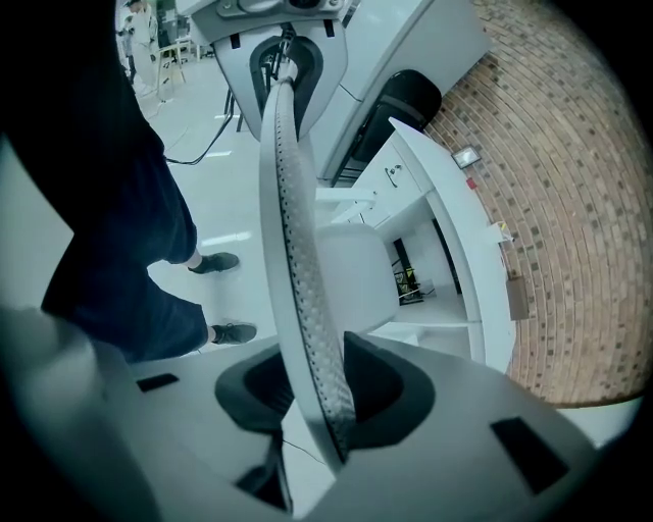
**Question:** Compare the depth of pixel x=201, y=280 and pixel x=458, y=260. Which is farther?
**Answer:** pixel x=201, y=280

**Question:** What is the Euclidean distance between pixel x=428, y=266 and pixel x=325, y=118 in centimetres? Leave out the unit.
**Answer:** 123.1

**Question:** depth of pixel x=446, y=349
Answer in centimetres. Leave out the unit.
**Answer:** 68.9

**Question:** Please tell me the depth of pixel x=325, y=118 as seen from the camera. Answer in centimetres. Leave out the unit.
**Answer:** 81.8

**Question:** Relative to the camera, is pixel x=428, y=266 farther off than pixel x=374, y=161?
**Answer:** Yes.

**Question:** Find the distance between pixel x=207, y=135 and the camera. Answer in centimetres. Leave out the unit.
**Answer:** 93.8

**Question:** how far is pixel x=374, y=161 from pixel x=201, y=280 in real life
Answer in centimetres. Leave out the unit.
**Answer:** 110.4

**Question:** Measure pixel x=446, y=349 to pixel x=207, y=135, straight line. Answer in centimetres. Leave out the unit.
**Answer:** 241.6

